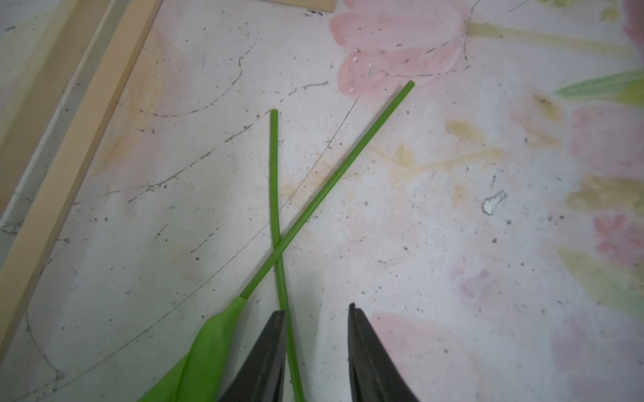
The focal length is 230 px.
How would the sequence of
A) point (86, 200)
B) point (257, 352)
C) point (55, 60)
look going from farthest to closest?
1. point (86, 200)
2. point (55, 60)
3. point (257, 352)

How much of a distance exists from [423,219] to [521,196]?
0.062 metres

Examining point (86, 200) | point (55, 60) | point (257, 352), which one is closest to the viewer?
point (257, 352)

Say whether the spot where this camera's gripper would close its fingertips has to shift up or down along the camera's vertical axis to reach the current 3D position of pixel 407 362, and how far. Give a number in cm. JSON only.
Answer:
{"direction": "down", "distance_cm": 3.4}

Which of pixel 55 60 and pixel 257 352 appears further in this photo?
pixel 55 60

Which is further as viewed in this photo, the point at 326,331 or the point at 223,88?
the point at 223,88

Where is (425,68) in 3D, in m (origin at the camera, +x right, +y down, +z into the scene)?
(0.076, -0.084, 0.159)

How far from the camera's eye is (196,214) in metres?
0.144

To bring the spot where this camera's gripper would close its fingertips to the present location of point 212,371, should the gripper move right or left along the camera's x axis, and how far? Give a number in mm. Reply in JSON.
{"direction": "left", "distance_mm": 53}

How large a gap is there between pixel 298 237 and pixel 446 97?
0.133 meters

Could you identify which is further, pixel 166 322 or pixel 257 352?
pixel 166 322

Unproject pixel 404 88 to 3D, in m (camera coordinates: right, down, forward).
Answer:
(0.058, -0.066, 0.149)

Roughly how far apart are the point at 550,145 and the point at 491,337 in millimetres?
117

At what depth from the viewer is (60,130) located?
0.160m

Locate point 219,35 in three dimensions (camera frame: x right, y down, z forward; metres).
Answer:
(-0.075, -0.114, 0.172)

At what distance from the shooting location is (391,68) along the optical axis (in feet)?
0.525

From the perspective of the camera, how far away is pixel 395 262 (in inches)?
5.25

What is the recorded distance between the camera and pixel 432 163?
5.70 inches

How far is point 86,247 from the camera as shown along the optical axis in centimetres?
14.2

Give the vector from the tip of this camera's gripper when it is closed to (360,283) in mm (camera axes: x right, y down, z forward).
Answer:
(25, -2, 36)

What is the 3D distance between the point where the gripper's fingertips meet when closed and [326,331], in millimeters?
39

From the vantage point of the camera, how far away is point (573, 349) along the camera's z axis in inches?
4.76

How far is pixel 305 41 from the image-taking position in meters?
0.167

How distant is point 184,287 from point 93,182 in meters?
0.094

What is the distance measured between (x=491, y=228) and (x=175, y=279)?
0.192 m

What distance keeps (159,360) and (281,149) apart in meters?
0.135

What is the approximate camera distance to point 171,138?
0.155 meters
